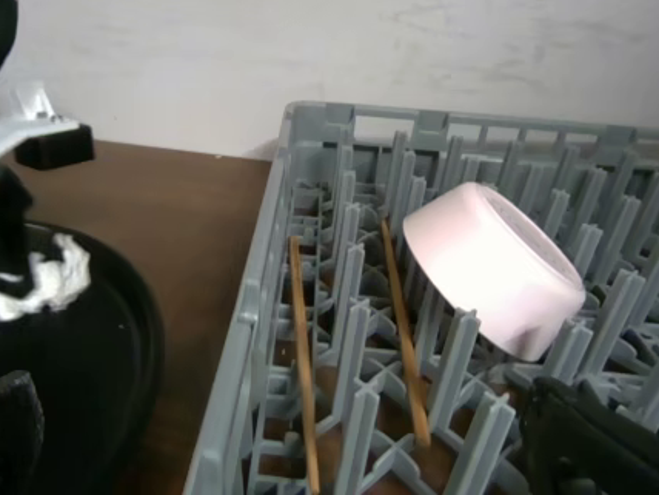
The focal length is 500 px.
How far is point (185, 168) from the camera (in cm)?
62.6
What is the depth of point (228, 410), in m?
0.18
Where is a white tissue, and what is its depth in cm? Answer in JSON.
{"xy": [60, 278], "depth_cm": 37.2}
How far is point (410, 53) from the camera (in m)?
0.56
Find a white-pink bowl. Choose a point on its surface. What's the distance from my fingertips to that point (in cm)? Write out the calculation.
Where the fingertips would meet: at (273, 399), depth: about 9.5 cm
White-pink bowl: at (499, 270), depth: about 27.6 cm
Ahead = object depth - fingertip depth = 27.6 - 9.5 = 18.1 cm
Right of the fingertips: about 12.5 cm
Down from the fingertips: about -0.4 cm
Total distance = sqrt(ahead^2 + right^2 + down^2) = sqrt(18.1^2 + 12.5^2 + (-0.4)^2) = 22.0 cm
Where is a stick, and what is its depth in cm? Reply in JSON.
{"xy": [421, 424], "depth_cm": 27.7}
